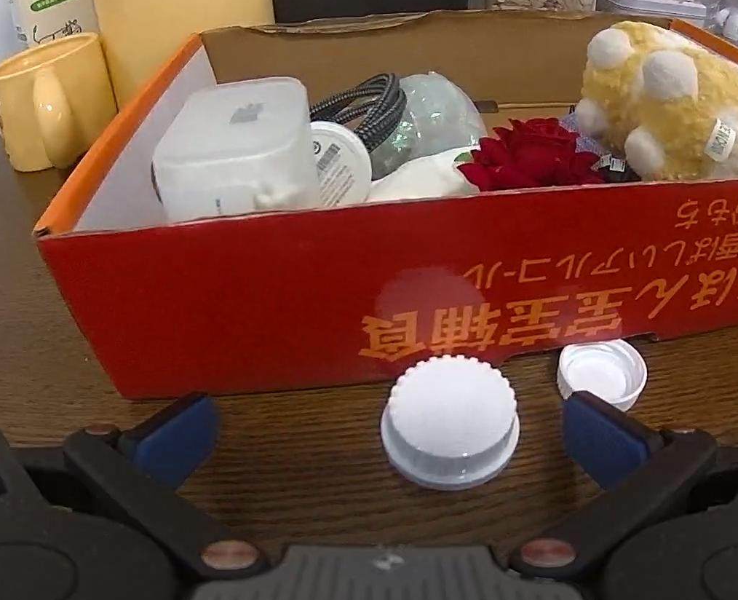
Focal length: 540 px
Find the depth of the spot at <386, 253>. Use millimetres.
About 138mm.

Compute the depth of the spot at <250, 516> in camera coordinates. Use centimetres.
About 14.6cm.

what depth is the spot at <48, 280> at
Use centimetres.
About 23.8cm.

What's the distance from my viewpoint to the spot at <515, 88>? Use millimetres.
About 337mm.

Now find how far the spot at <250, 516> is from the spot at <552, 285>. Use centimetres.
About 11.0cm.

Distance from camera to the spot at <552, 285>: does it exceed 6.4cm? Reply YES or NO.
YES.

